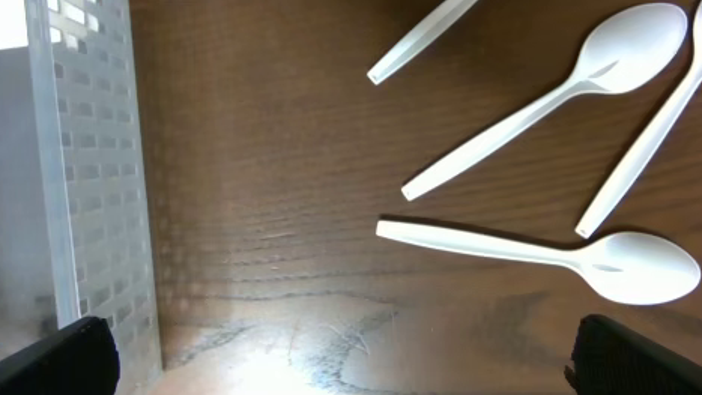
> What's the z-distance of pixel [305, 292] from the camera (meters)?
approximately 0.266 m
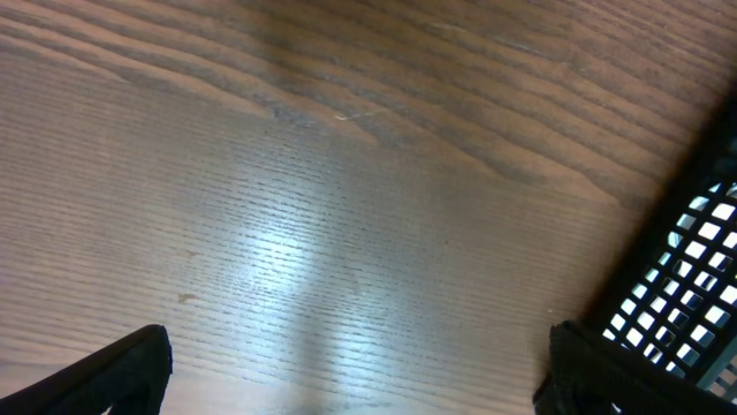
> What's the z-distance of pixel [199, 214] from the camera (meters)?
approximately 0.218 m
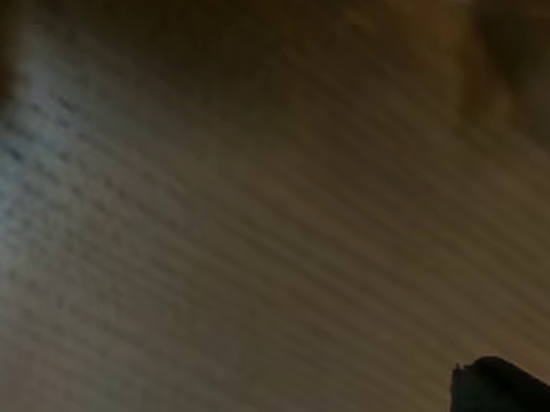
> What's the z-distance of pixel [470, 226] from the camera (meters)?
approximately 0.139 m
